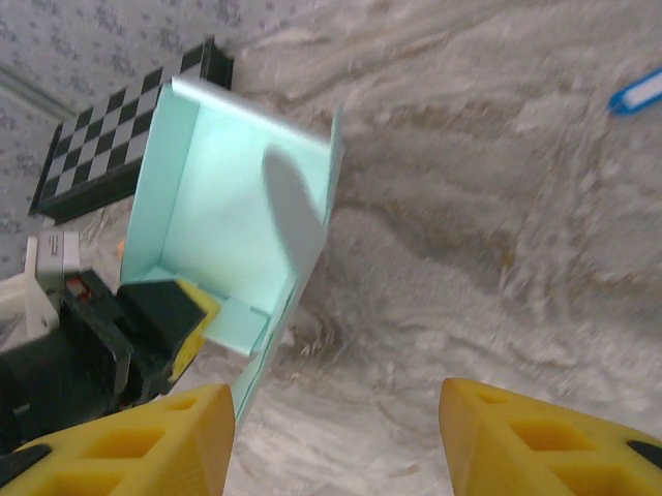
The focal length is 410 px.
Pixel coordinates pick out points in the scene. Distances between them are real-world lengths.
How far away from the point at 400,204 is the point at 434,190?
0.032 metres

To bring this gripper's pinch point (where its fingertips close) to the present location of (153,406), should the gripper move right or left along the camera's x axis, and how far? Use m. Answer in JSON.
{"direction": "left", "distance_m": 0.036}

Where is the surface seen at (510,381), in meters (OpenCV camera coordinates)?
(0.119, 0.089, 0.268)

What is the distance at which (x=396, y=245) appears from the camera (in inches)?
13.62

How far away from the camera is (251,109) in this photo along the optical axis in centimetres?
23.3

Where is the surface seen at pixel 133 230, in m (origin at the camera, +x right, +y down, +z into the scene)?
(-0.132, -0.012, 0.268)

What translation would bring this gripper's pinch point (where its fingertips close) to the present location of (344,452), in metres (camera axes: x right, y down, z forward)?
(0.008, 0.118, 0.210)

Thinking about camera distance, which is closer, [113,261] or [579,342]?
[579,342]

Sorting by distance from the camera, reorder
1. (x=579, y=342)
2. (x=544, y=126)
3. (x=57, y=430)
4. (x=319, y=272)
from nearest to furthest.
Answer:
1. (x=57, y=430)
2. (x=579, y=342)
3. (x=544, y=126)
4. (x=319, y=272)

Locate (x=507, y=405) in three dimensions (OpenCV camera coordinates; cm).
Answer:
(3.3, 3.0, 7.6)

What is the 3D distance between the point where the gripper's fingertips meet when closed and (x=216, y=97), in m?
0.193

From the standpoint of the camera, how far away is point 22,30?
61.2 cm

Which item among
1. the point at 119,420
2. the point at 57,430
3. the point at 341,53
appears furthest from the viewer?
the point at 341,53

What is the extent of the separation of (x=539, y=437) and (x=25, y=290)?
0.943 ft

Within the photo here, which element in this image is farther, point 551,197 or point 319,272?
point 319,272

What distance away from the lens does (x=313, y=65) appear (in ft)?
1.595

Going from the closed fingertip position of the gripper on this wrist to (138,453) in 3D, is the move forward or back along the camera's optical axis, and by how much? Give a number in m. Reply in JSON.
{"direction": "back", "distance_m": 0.020}

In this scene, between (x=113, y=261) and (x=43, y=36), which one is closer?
(x=113, y=261)

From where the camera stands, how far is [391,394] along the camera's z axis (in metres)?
0.303

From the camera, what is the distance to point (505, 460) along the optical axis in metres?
0.061

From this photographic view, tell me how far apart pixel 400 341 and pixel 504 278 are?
0.090 metres

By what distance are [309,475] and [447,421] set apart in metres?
0.262

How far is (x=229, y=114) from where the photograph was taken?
25.0 cm

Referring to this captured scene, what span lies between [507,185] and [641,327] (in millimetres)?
133

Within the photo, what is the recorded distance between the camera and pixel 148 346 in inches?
9.55

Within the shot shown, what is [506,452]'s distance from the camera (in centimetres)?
6.1

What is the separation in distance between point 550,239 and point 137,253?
29.4cm
